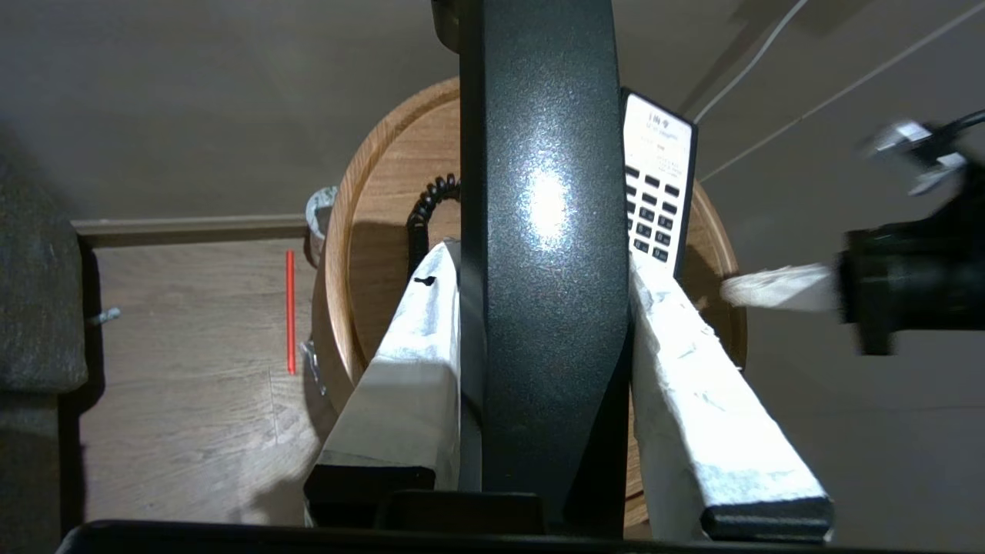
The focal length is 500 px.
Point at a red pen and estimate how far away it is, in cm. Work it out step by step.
Pixel: (290, 312)
Edge pixels: (290, 250), (291, 374)
Span in the image = sqrt((291 - 290)^2 + (374 - 250)^2) = 124 px
True span ≈ 23.6 cm
Distance from the camera = focal length * true span / span in the image = 500 * 23.6 / 124 = 95.2 cm
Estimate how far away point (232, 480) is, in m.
0.775
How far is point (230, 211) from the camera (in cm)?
82.0
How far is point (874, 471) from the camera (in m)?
0.792
